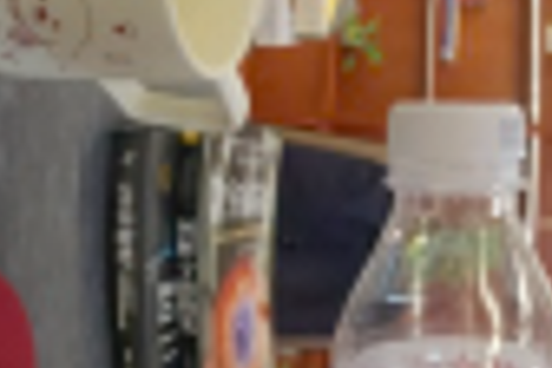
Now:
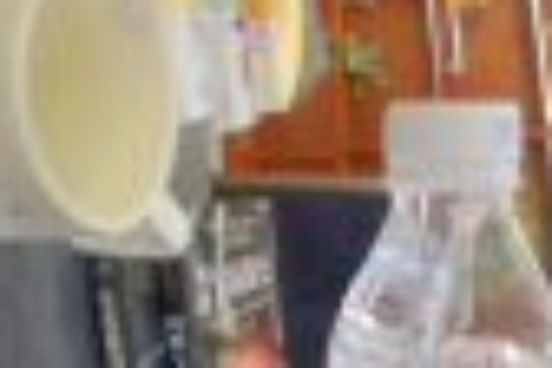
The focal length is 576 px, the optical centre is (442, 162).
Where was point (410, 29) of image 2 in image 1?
[410, 11]
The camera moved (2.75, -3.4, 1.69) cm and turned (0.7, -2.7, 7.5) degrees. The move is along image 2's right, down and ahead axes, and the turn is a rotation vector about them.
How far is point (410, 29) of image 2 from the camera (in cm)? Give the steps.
Same point in image 1: (410, 11)
Lens distortion: small
With the camera's turn undone = (410, 11) rotated by (-0.7, 2.7, -7.5) degrees = (418, 22)
Disparity in x = 418 - 410 = 8 px, too small to triangulate
Depth by eye ≈ 248.8 cm
